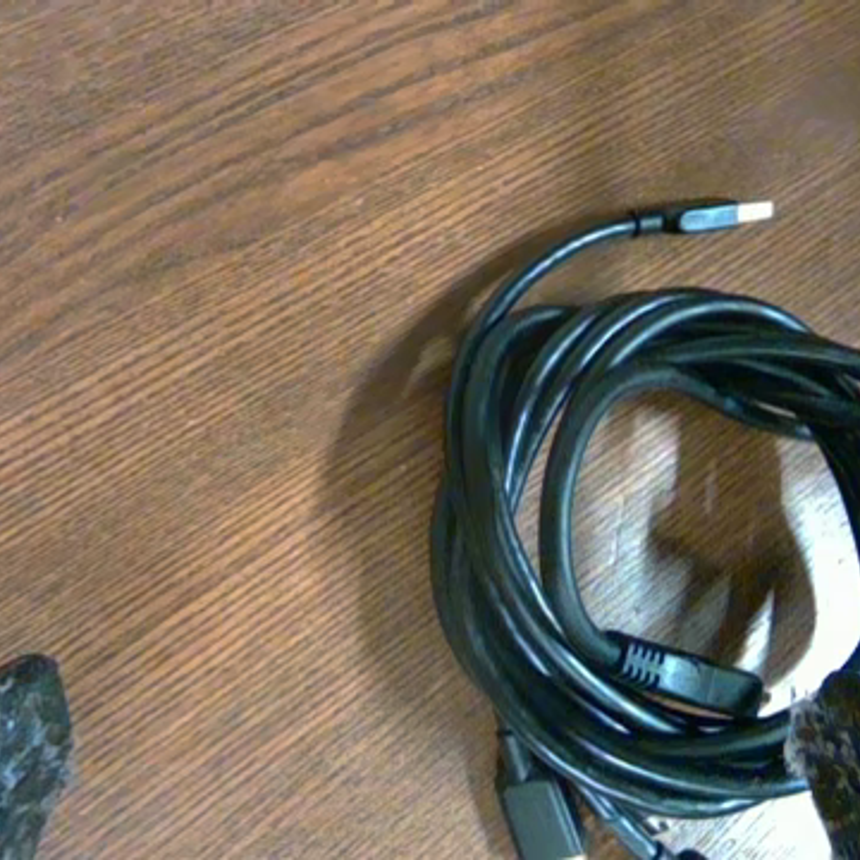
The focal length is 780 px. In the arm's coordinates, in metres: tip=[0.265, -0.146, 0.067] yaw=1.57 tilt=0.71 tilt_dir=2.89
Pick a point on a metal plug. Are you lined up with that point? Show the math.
Metal plug: pixel (717, 216)
Where the gripper would land if it went straight down: (371, 662)
Error right in the picture ≈ 0.086 m
Error up in the picture ≈ 0.113 m
Picture right, in the arm's axes = (cos(yaw), sin(yaw)) = (cos(1.57), sin(1.57)) = (0.001, 1.000)
Picture up, in the arm's axes = (-sin(yaw), cos(yaw)) = (-1.000, 0.001)
Move = error right × picture right + error up × picture up = 0.086 × (0.001, 1.000) + 0.113 × (-1.000, 0.001) = (-0.113, 0.086) m
Target = tip + move = (0.265, -0.146) + (-0.113, 0.086) = (0.152, -0.060) m
Distance to move = √((-0.113)² + 0.086²) = 0.142 m
Lined up (within 0.02 m)? 0.142 ≥ 0.02, so no
